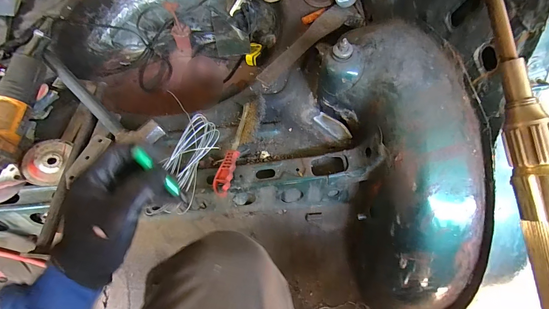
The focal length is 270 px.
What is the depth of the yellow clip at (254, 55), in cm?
83.6
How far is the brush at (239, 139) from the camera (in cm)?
56.2
